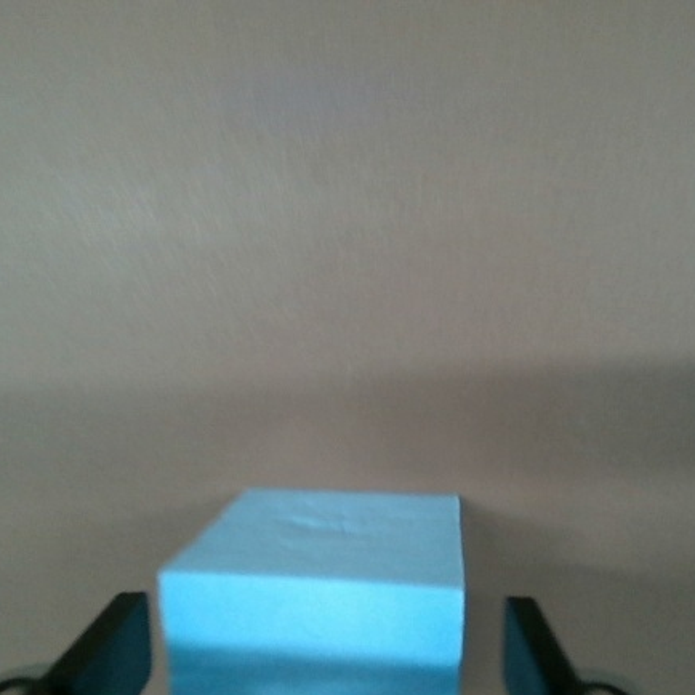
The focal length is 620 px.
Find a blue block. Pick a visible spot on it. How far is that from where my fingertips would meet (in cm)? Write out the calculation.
Where the fingertips would meet: pixel (333, 612), depth: about 16.4 cm
Blue block: pixel (311, 609), depth: about 12.3 cm
Ahead = object depth - fingertip depth = 12.3 - 16.4 = -4.1 cm
Right of the fingertips: about -0.2 cm
Down from the fingertips: about -1.6 cm
Total distance = sqrt(ahead^2 + right^2 + down^2) = sqrt((-4.1)^2 + (-0.2)^2 + (-1.6)^2) = 4.4 cm
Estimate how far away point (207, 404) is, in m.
0.18
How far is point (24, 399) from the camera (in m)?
0.19
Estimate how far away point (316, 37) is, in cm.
16.6
